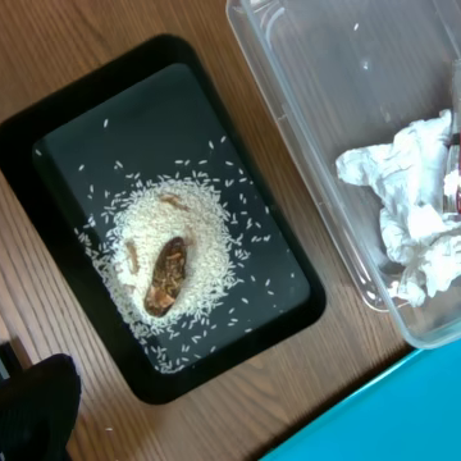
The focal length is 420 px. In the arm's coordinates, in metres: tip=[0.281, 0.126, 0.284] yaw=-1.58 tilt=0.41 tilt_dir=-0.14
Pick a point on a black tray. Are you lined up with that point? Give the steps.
Black tray: at (147, 94)
Going straight down, the gripper lands at: (260, 252)
Error right in the picture ~ -0.101 m
Error up in the picture ~ 0.141 m
Picture right, in the arm's axes = (cos(yaw), sin(yaw)) = (cos(-1.58), sin(-1.58)) = (-0.009, -1.000)
Picture up, in the arm's axes = (-sin(yaw), cos(yaw)) = (1.000, -0.009)
Move = error right * picture right + error up * picture up = -0.101 * (-0.009, -1.000) + 0.141 * (1.000, -0.009) = (0.142, 0.100) m
Target = tip + move = (0.281, 0.126) + (0.142, 0.100) = (0.423, 0.226) m
Length of the move = sqrt(0.142**2 + 0.100**2) = 0.174 m
Lined up (within 0.02 m)? 0.174 >= 0.02, so no
